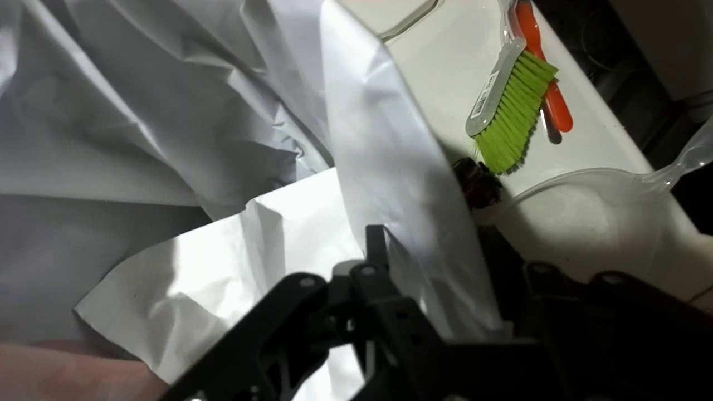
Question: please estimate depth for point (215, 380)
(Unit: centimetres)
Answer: 8.3 cm

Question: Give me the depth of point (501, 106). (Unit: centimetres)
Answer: 43.1 cm

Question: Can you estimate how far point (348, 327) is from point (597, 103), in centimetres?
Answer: 51.1 cm

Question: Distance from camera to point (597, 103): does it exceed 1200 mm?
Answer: no

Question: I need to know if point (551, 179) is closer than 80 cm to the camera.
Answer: yes

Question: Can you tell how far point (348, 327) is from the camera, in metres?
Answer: 0.120 m

